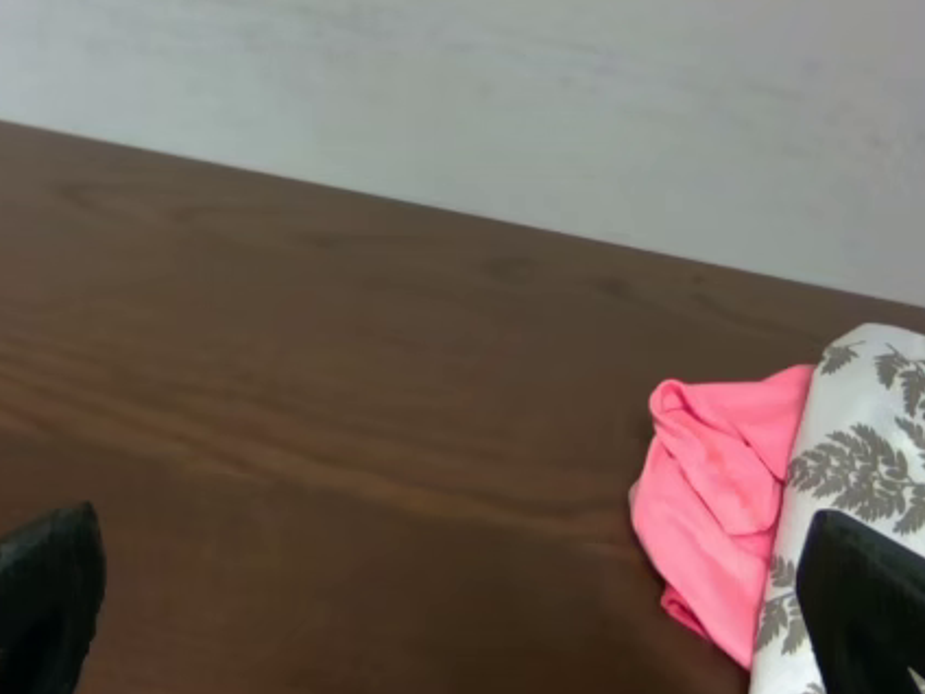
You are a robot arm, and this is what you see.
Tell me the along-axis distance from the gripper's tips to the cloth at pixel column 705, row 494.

18.3 centimetres

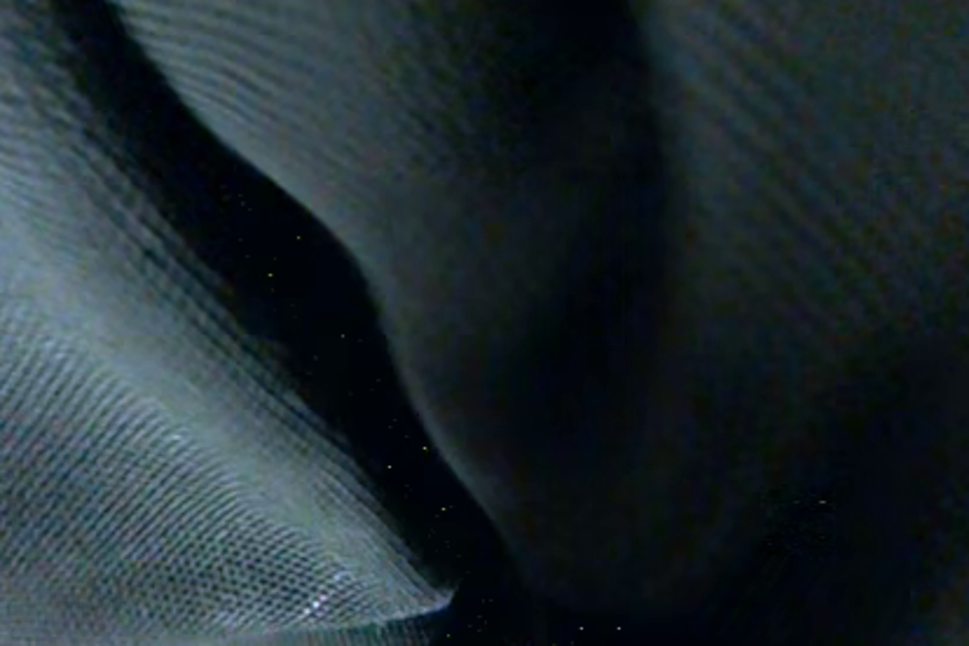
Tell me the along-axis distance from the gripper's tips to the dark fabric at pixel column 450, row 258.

0.9 centimetres

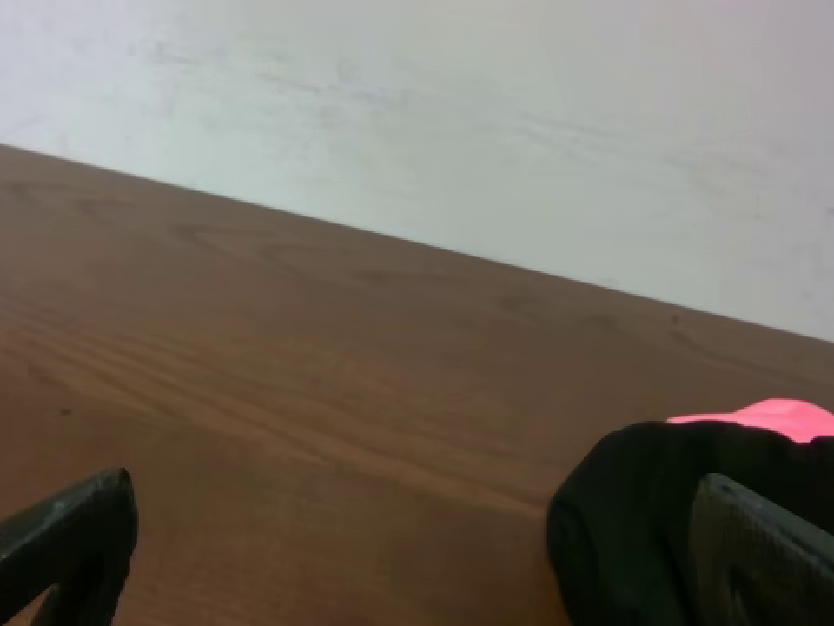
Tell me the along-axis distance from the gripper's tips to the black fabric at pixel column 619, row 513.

14.0 centimetres

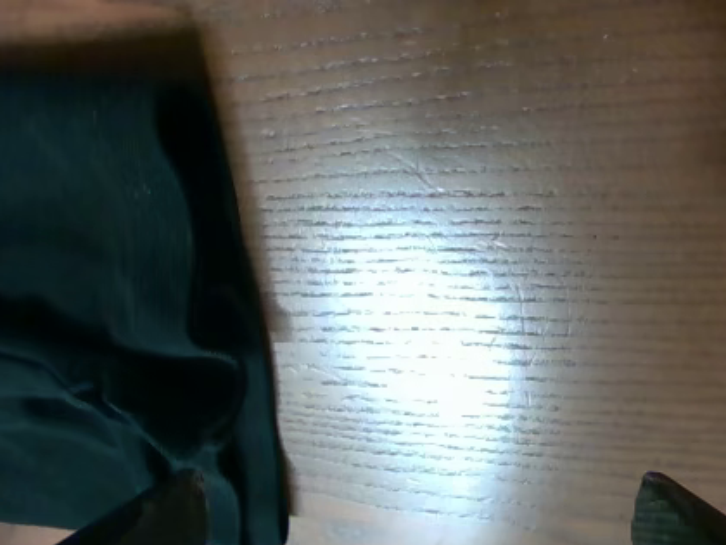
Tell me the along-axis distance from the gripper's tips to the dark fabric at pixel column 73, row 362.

7.1 centimetres

